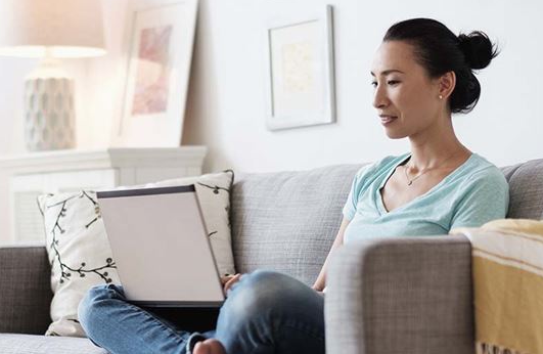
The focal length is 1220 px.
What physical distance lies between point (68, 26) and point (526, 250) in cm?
230

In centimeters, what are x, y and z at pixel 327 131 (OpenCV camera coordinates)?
(16, -13, 354)

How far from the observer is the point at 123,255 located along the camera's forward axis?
2.48m

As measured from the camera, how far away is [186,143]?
13.3 feet

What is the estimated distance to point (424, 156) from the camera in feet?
8.62

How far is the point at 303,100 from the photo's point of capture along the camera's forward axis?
3.60 m

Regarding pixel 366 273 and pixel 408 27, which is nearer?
pixel 366 273

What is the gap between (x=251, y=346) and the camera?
7.05ft

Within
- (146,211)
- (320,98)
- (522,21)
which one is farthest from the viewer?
(320,98)

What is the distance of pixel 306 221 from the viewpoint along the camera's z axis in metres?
2.97

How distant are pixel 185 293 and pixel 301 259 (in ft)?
2.09

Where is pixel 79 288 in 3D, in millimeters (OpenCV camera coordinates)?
(-489, 282, 3090)

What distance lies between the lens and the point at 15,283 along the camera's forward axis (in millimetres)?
3172

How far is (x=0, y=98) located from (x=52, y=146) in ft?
1.68

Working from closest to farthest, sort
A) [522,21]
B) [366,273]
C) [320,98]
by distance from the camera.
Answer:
[366,273] → [522,21] → [320,98]

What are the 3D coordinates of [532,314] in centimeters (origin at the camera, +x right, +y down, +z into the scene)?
(44, 23, 204)

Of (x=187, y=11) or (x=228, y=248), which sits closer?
(x=228, y=248)

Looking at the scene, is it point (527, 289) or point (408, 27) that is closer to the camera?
point (527, 289)

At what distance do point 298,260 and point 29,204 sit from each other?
140 centimetres

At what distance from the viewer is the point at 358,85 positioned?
344cm

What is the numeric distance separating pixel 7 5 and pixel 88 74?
0.49 m

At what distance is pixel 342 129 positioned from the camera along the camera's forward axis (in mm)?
3492

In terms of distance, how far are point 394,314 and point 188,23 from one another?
2175 millimetres
